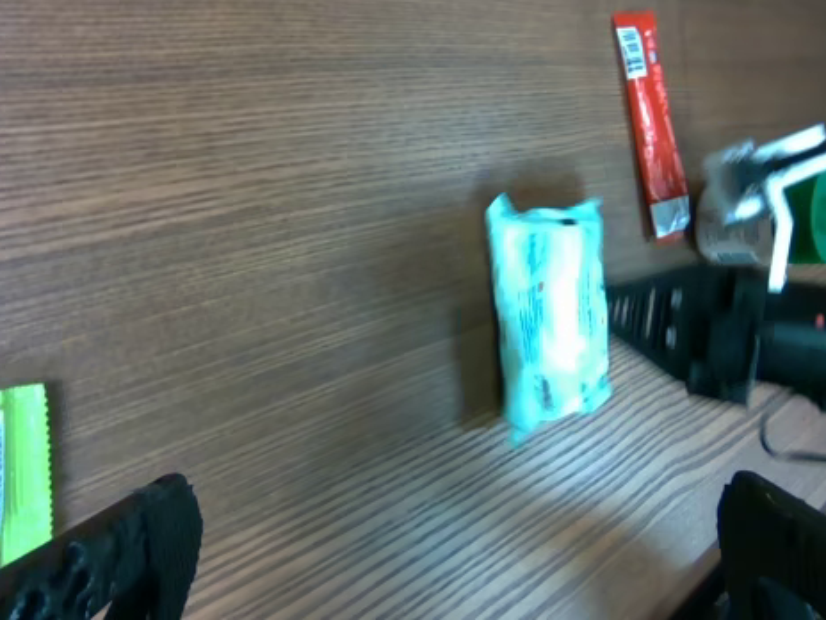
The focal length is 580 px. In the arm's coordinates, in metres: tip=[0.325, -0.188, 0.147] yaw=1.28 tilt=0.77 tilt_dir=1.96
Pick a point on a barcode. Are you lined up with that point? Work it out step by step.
Barcode: pixel (629, 32)
Going straight down, the gripper lands at: (211, 383)
Offset right in the picture ~ 0.252 m
Offset up in the picture ~ 0.208 m
Picture right, in the arm's axes = (cos(yaw), sin(yaw)) = (cos(1.28), sin(1.28)) = (0.287, 0.958)
Picture up, in the arm's axes = (-sin(yaw), cos(yaw)) = (-0.958, 0.287)
Move = offset right * picture right + offset up * picture up = 0.252 * (0.287, 0.958) + 0.208 * (-0.958, 0.287) = (-0.127, 0.301) m
Goal = tip + move = (0.325, -0.188) + (-0.127, 0.301) = (0.198, 0.113) m
Length of the move = sqrt((-0.127)**2 + 0.301**2) = 0.327 m
Lined up (within 0.02 m)? 0.327 >= 0.02, so no
